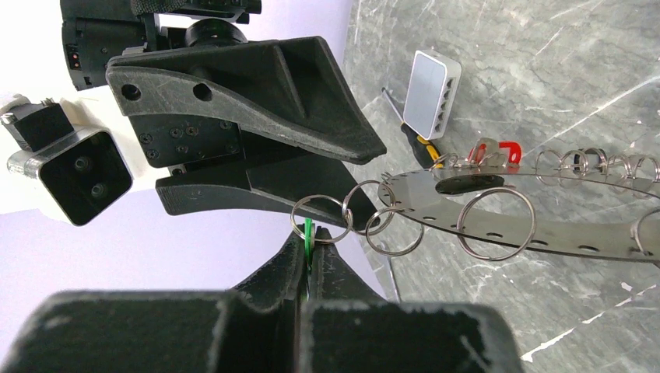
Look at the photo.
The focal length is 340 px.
Measured along its longest side, the white box at (433,93) is about 11 cm.
Looking through the camera, the yellow-and-black screwdriver at (421,148) is about 47 cm away.
Between the green key at (308,231) and the white box at (433,93), the object deeper in the scene is the white box.
